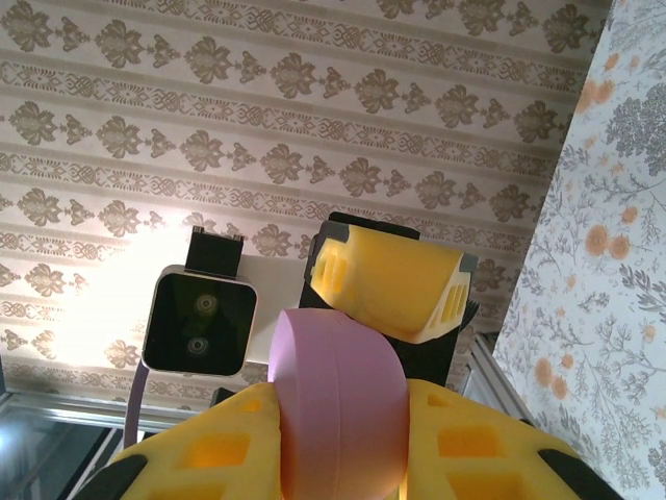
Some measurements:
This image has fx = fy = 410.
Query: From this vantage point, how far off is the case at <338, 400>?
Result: 8cm
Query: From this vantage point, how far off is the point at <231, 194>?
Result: 71cm
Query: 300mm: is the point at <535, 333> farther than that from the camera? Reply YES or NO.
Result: YES
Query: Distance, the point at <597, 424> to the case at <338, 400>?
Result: 52cm
